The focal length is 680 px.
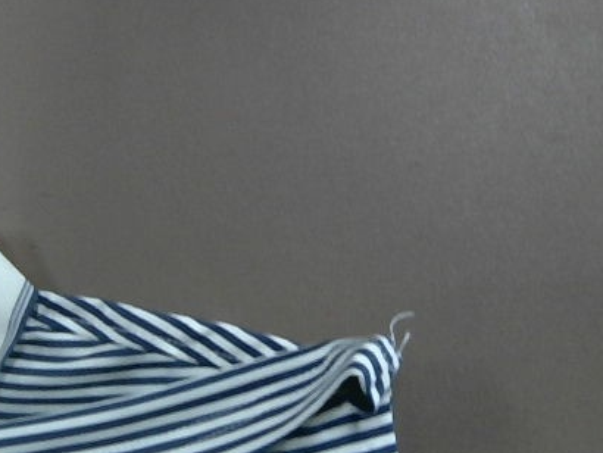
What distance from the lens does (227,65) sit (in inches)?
10.57

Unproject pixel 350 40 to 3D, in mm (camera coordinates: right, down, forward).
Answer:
(19, -72, 263)

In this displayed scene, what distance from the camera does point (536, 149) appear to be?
0.24 m

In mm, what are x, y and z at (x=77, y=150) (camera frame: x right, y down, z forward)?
(-90, -31, 269)

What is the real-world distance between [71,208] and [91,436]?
8.8 cm

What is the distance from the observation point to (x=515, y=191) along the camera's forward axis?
0.24 m

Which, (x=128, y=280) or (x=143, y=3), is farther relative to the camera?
(x=143, y=3)

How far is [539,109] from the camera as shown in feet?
0.81

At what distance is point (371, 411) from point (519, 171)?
0.322 ft

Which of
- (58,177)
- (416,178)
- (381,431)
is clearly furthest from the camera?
(58,177)

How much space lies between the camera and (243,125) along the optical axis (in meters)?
0.26

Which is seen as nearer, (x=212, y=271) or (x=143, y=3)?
(x=212, y=271)

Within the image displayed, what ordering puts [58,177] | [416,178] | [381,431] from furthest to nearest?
[58,177]
[416,178]
[381,431]

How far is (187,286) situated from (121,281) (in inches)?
1.04

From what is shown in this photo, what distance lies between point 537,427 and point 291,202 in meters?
0.11

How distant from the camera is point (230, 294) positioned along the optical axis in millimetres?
248

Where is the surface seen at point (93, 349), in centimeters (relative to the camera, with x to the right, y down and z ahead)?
(-7.6, 4.5, 24.6)

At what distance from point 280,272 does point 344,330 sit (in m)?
0.03

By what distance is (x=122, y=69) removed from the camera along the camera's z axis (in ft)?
0.90

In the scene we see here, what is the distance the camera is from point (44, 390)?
246 mm

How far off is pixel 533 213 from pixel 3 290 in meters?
0.20

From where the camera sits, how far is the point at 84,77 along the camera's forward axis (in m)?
0.28
